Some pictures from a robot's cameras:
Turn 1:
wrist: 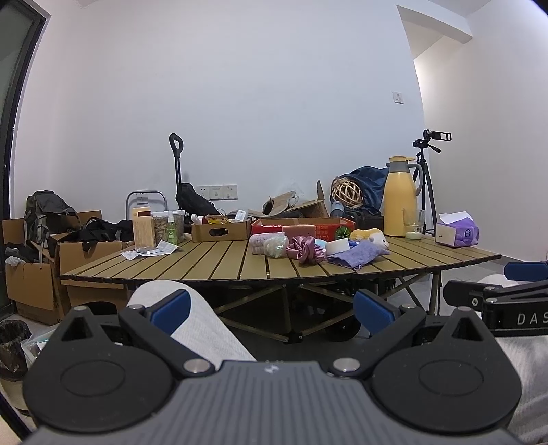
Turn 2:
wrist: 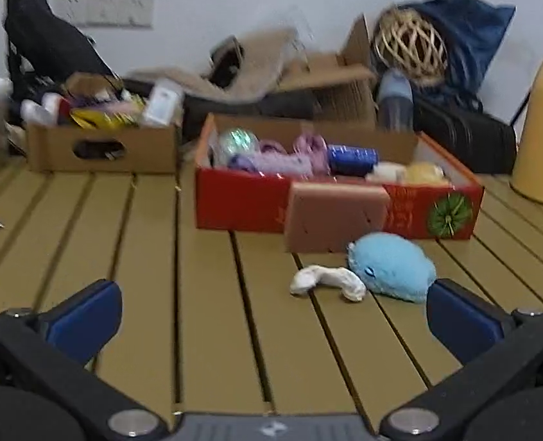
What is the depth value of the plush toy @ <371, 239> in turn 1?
63.2 cm
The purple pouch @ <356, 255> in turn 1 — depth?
54.1 cm
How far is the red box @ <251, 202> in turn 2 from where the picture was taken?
49.3 cm
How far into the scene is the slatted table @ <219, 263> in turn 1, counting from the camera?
61.0 cm
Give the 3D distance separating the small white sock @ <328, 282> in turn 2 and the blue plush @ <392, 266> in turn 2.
6.0 cm
